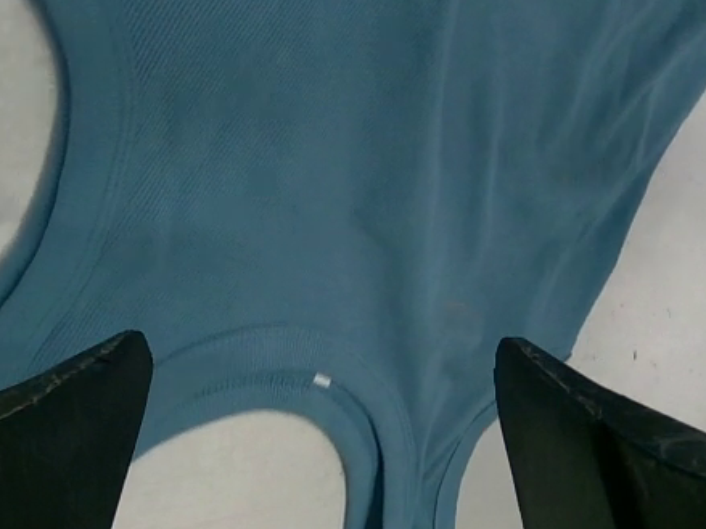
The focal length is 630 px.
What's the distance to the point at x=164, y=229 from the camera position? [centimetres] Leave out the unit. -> 21.2
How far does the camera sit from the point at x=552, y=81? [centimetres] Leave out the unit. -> 31.2
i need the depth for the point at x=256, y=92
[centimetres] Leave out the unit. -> 21.6
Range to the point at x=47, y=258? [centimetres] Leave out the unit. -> 19.0
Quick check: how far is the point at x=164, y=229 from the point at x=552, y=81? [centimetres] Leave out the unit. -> 20.5
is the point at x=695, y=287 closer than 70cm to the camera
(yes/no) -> yes
